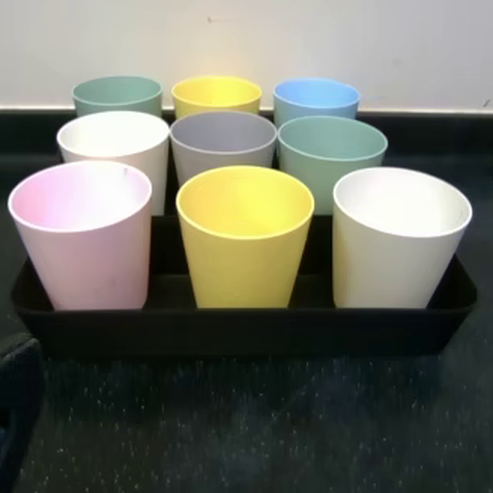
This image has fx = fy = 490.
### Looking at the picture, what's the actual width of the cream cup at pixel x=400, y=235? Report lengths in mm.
Somewhere near 70 millimeters.

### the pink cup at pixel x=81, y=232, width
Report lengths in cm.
Probably around 6.8 centimeters.

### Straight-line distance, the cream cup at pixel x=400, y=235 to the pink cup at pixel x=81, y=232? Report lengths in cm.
It comes to 16.4 centimeters.

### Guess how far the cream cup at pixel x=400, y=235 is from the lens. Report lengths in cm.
Looks like 25.6 centimeters.

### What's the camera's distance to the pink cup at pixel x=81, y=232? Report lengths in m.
Somewhere near 0.244 meters.

